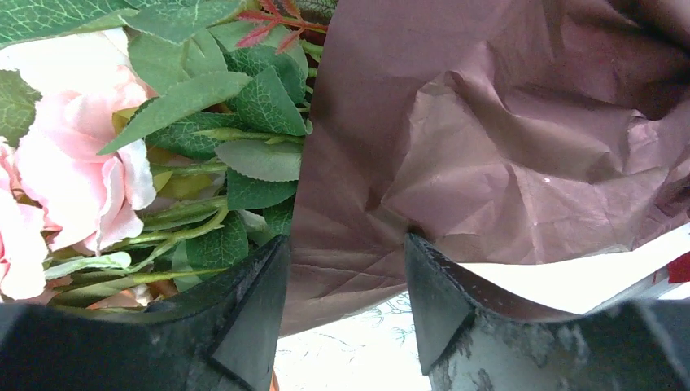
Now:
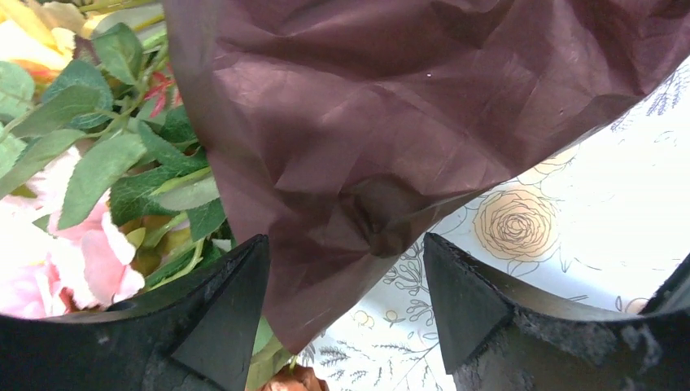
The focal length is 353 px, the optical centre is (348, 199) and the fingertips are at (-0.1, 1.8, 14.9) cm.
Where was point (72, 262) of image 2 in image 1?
[75, 192]
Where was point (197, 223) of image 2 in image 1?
[240, 189]
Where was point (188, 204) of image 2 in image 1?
[260, 174]
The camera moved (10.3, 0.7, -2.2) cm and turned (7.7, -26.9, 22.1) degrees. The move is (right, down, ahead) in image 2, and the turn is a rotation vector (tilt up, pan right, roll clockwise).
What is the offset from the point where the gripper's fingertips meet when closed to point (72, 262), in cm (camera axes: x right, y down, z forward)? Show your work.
Same point in image 1: (75, 192)
Lens distortion: small
Without the rotation = (75, 192) rotated by (-7.7, 26.9, -22.1) degrees = (296, 293)
Parallax in x = 296 - 72 = 224 px
Pixels from centre = 296 - 348 = -52 px
Depth = (focal length · move right - pixels from centre · move ahead) / parallax = (353 · 10.3 - (-52) · (-2.2)) / 224 = (3635.9 - 114.4) / 224 = 3521.5 / 224 = 15.7 cm
Right of the camera ≈ -12.4 cm
Down from the camera ≈ 2.9 cm
Offset = (right, down, depth) - fingertips = (-12.4, 2.9, 15.7) - (-0.1, 1.8, 14.9) = (-12.3, 1.1, 0.8) cm
Is that point where the fingertips would close? no
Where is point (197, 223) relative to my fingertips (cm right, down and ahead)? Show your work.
Same point in image 1: (240, 189)
Lens distortion: small
Without the rotation = (240, 189) rotated by (-7.7, 26.9, -22.1) degrees = (419, 245)
Parallax in x = 419 - 197 = 222 px
Pixels from centre = 419 - 348 = 71 px
Depth = (focal length · move right - pixels from centre · move ahead) / parallax = (353 · 10.3 - 71 · (-2.2)) / 222 = (3635.9 - (-156.2)) / 222 = 3792.1 / 222 = 17.1 cm
Right of the camera = (x - centre x) · depth / focal length = (197 - 348) · 17.1 / 353 = -7.3 cm
Down from the camera = (y - centre y) · depth / focal length = (223 - 199) · 17.1 / 353 = 1.2 cm
Offset = (right, down, depth) - fingertips = (-7.3, 1.2, 17.1) - (-0.1, 1.8, 14.9) = (-7.2, -0.6, 2.2) cm
Is that point where the fingertips would close? no
